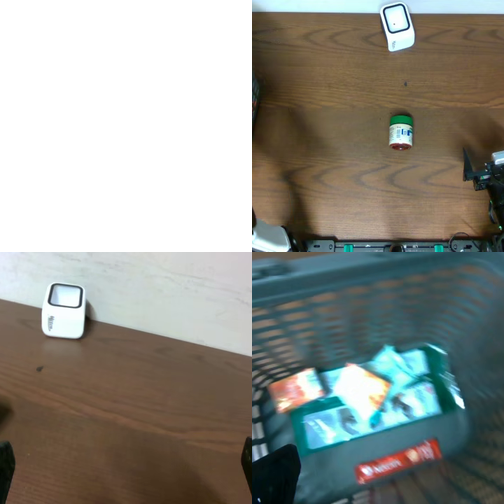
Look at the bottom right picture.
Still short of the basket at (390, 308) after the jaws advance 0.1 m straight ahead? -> Yes.
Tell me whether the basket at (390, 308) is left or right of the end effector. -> Left.
